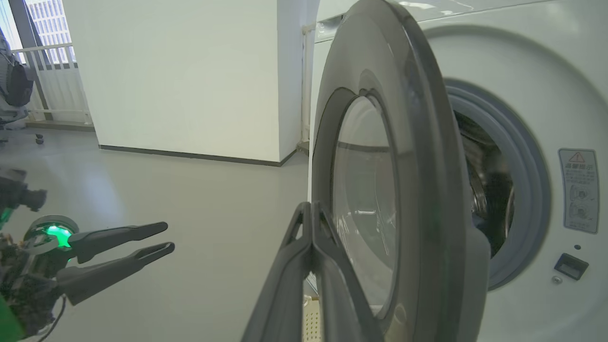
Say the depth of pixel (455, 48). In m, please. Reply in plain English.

It's 0.255 m away.

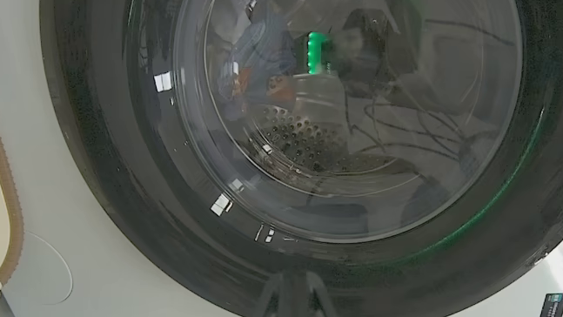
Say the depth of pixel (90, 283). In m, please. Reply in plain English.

It's 0.469 m away.

